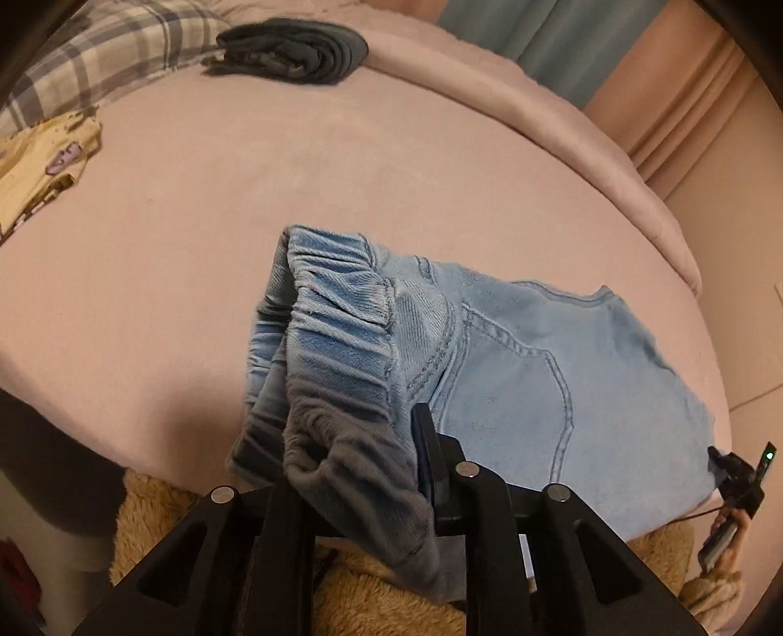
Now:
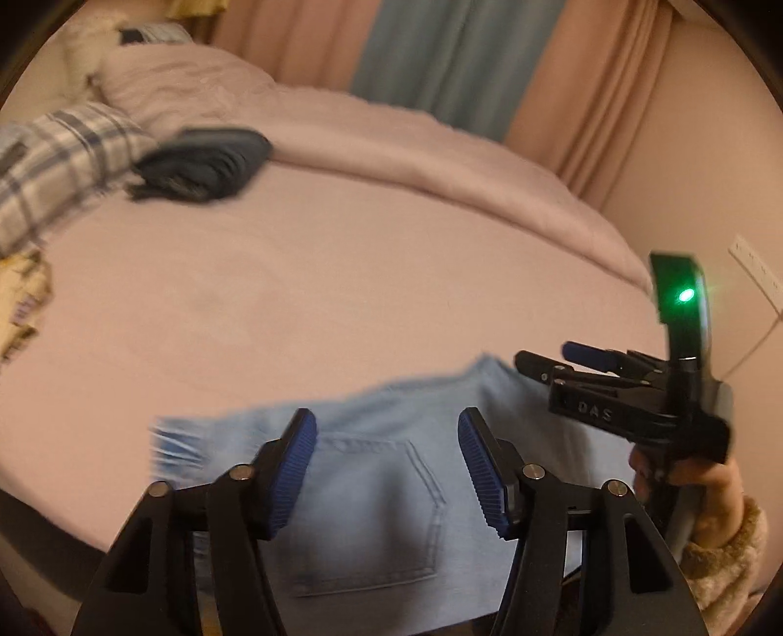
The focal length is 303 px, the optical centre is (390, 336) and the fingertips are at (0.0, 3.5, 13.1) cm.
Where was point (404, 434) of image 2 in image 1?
[544, 342]
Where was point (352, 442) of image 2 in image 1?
[500, 330]
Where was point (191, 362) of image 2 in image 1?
[293, 213]
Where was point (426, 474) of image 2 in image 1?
[565, 390]
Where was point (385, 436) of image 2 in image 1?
[526, 338]
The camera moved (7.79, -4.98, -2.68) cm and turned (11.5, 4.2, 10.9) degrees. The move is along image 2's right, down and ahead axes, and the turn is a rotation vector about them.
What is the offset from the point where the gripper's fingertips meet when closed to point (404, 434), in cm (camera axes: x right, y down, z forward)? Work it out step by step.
Match in image 1: (544, 342)
Lens distortion: too large to triangulate
Estimated depth ≈ 21.5 cm
Right of the camera ≈ 1.1 cm
Down from the camera ≈ 7.3 cm
Offset = (right, down, depth) − fingertips = (1.1, 7.3, 21.5) − (0.0, 3.5, 13.1) = (1.1, 3.8, 8.4) cm
Between the fingers? no
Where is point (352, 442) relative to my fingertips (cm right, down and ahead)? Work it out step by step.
Match in image 1: (500, 330)
Lens distortion: small
Corrected for the turn = (500, 330) rotated by (-11.5, -4.2, -10.9) degrees = (479, 372)
Disparity in x = 479 − 352 = 127 px
Pixels from centre = 479 − 390 = 89 px
Depth = (focal length × move right − pixels from centre × move ahead) / disparity = (303 × 7.79 − 89 × (-2.68)) / 127 = (2360.37 − (-238.52)) / 127 = 2598.89 / 127 = 20.5 cm
Right of the camera ≈ -2.7 cm
Down from the camera ≈ 7.5 cm
Offset = (right, down, depth) − fingertips = (-2.7, 7.5, 20.5) − (0.0, 3.5, 13.1) = (-2.7, 4.0, 7.4) cm
Between the fingers? no
